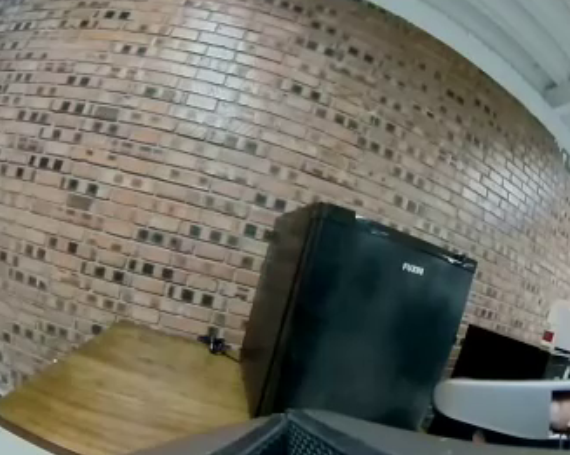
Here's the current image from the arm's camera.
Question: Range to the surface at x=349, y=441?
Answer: 6.3 cm

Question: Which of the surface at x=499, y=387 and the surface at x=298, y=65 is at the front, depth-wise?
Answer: the surface at x=499, y=387

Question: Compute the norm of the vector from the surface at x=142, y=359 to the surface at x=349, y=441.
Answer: 74.5 cm

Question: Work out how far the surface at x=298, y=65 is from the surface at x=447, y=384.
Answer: 123.1 cm

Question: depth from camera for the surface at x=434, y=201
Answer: 116.6 cm

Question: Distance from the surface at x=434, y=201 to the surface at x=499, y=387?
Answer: 122.6 cm

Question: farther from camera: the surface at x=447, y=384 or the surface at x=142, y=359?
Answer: the surface at x=142, y=359

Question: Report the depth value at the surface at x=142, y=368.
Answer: 56.6 cm

